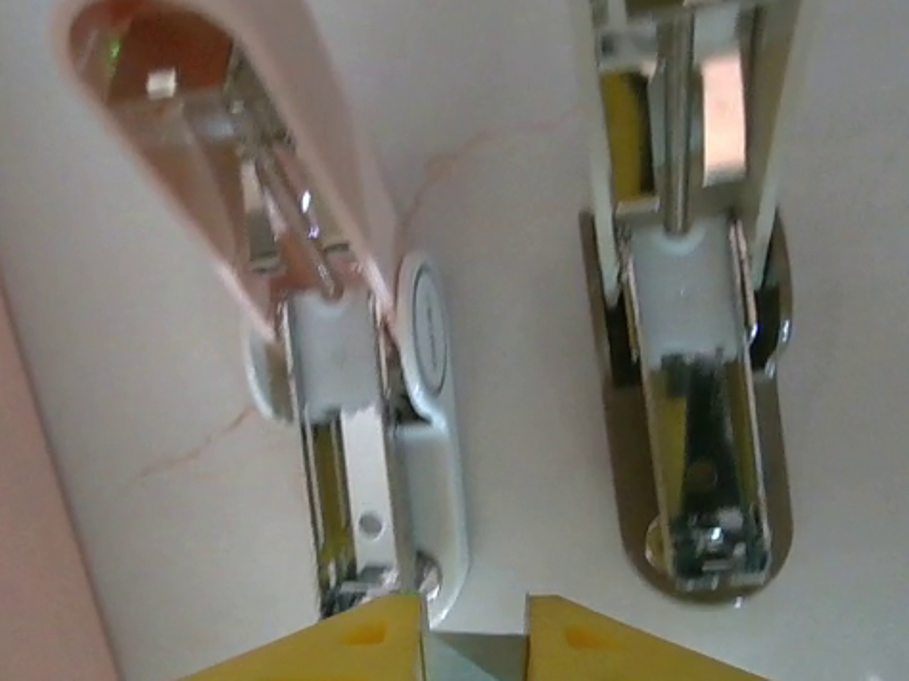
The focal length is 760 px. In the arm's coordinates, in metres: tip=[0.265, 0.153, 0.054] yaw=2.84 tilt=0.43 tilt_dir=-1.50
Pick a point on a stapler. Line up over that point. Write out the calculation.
Stapler: at (188, 41)
Where the gripper would land: (478, 635)
Gap right in the image ≈ -0.025 m
Gap up in the image ≈ 0.067 m
Image right, in the arm's axes = (cos(yaw), sin(yaw)) = (cos(2.84), sin(2.84)) = (-0.955, 0.297)
Image up, in the arm's axes = (-sin(yaw), cos(yaw)) = (-0.297, -0.955)
Move = gap right × image right + gap up × image up = -0.025 × (-0.955, 0.297) + 0.067 × (-0.297, -0.955) = (0.004, -0.071) m
Goal = tip + move = (0.265, 0.153) + (0.004, -0.071) = (0.269, 0.082) m
Distance to move = √(0.004² + (-0.071)²) = 0.071 m
Lined up before the move (within 0.02 m)? 0.071 ≥ 0.02, so no
